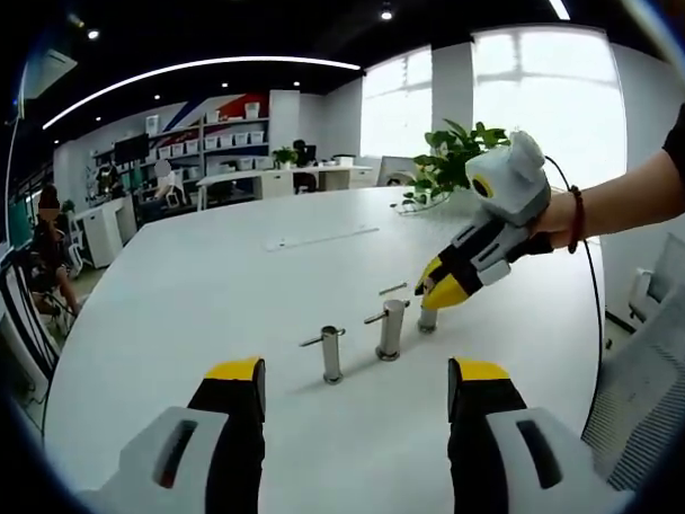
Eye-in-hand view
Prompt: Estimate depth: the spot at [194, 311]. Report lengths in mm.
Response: 291

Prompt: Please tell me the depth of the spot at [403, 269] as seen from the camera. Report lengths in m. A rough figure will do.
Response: 0.42

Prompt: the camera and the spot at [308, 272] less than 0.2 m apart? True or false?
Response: False

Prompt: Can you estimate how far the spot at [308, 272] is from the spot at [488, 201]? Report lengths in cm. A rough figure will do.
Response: 30

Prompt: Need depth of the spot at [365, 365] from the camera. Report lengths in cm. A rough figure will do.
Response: 22

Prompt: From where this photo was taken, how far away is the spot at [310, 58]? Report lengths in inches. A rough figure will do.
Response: 121

